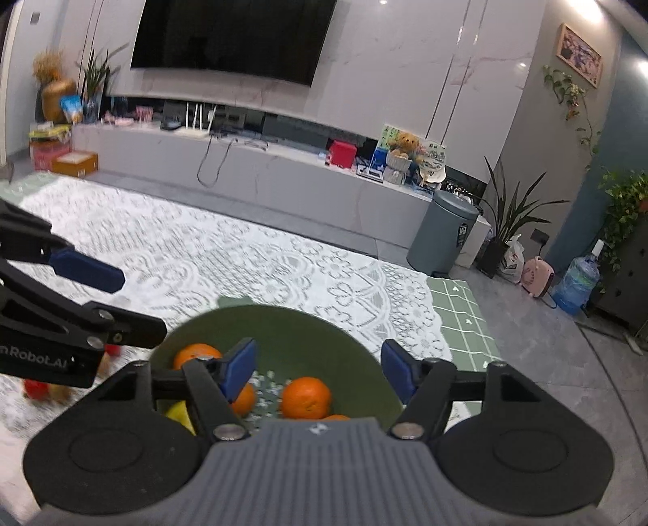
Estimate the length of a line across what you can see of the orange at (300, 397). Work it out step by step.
Physical span: about 4.4 cm
Edges: (281, 397), (331, 398)
Apparent span = sqrt((331 - 281)^2 + (398 - 397)^2) = 50 px
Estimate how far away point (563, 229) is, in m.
1.696
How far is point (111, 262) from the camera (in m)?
0.371
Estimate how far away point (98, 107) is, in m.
1.490
